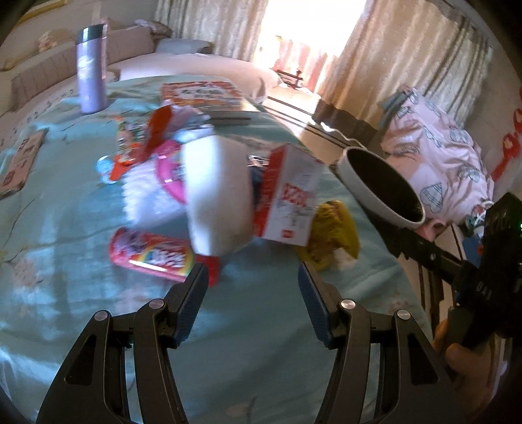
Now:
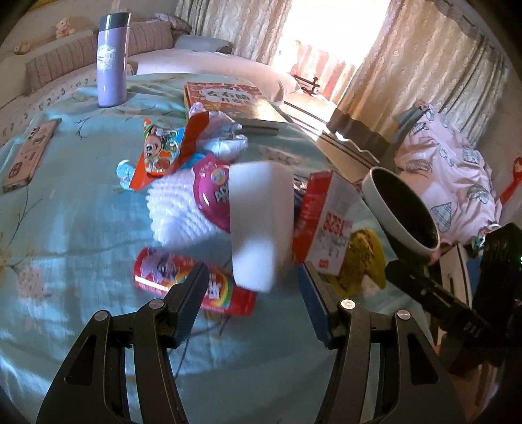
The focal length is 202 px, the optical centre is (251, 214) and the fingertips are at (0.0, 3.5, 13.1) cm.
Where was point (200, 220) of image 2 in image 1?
[169, 201]
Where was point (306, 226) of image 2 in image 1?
[267, 199]
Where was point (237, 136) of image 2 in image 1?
[202, 126]
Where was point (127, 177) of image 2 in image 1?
[106, 171]
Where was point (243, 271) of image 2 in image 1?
[201, 239]
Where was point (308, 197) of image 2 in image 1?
[268, 172]
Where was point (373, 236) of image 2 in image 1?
[341, 207]
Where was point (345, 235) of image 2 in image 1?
[308, 206]
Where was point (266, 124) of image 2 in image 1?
[236, 114]
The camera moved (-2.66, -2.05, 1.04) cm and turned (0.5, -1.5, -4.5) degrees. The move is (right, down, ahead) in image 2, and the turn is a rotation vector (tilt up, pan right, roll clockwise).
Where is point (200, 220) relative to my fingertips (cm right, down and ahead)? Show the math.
In image 1: (169, 201)
Lens distortion: too large to triangulate
Depth by eye ≈ 13.8 cm
Right of the camera = (x - centre x) * depth / focal length = (200 - 251) * 13.8 / 202 = -3.5 cm
Down from the camera = (y - centre y) * depth / focal length = (220 - 214) * 13.8 / 202 = 0.4 cm
Offset = (right, down, depth) - fingertips = (-3.5, 0.4, 13.8) - (0.0, 3.5, 13.1) = (-3.5, -3.1, 0.7) cm
Between the fingers? no
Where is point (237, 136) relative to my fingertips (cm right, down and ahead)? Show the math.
In image 1: (202, 126)
Lens distortion: too large to triangulate
Depth by eye ≈ 20.9 cm
Right of the camera ≈ -1.6 cm
Down from the camera ≈ -8.5 cm
Offset = (right, down, depth) - fingertips = (-1.6, -8.5, 20.9) - (0.0, 3.5, 13.1) = (-1.6, -12.0, 7.8) cm
Between the fingers? no
